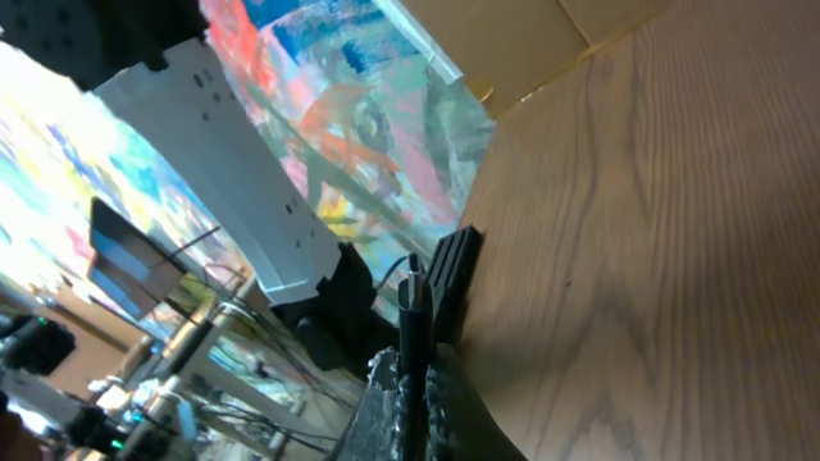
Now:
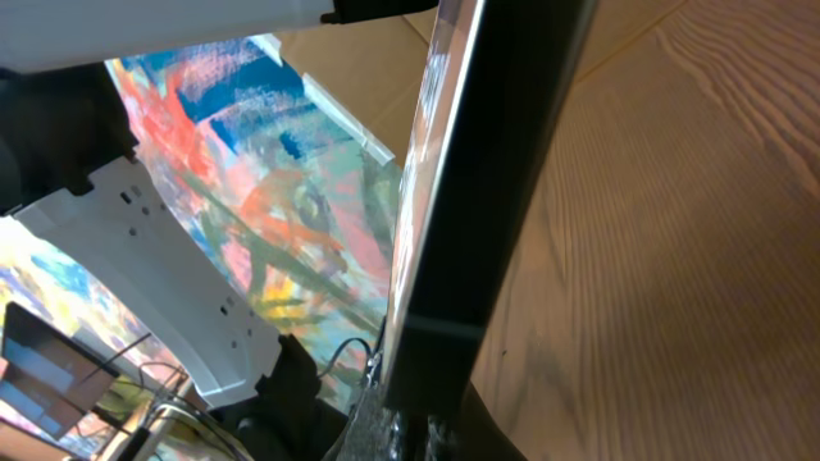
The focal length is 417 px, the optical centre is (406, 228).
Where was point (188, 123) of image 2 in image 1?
[251, 28]
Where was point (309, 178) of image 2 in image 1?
[370, 94]
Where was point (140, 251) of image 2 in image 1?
[209, 142]
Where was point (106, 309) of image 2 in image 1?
[175, 212]
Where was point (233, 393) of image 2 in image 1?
[295, 292]
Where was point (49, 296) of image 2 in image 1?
[126, 196]
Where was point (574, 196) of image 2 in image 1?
[670, 124]
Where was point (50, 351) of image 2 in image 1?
[129, 244]
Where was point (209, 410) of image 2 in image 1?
[271, 307]
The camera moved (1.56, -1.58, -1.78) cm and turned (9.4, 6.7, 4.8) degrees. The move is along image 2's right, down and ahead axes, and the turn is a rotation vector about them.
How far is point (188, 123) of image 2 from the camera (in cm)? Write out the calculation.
Match in image 1: (251, 28)
Lens distortion: small
Corrected for the turn = (251, 28) rotated by (-9.4, -6.7, -4.8) degrees = (191, 114)
Parallax in y = 114 - 123 = -9 px, too small to triangulate
Depth: about 91.4 cm
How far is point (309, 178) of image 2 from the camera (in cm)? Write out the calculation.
Match in image 1: (370, 94)
Lens distortion: small
Corrected for the turn = (370, 94) rotated by (-9.4, -6.7, -4.8) degrees = (314, 170)
Parallax in y = 170 - 178 = -8 px, too small to triangulate
Depth: about 94.0 cm
